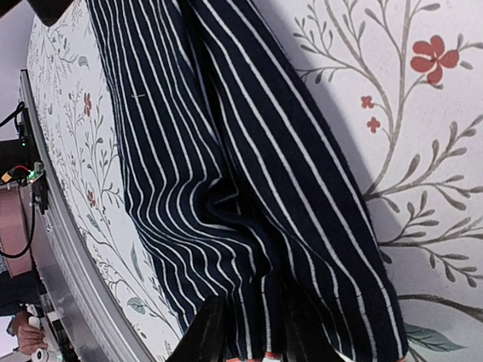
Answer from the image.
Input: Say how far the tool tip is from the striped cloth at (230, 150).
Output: 0.055 meters
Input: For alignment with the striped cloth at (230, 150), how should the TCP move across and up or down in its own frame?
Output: 0.008 meters left and 0.046 meters up
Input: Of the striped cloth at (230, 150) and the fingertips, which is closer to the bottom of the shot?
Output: the fingertips
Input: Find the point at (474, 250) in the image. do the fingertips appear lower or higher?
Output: lower
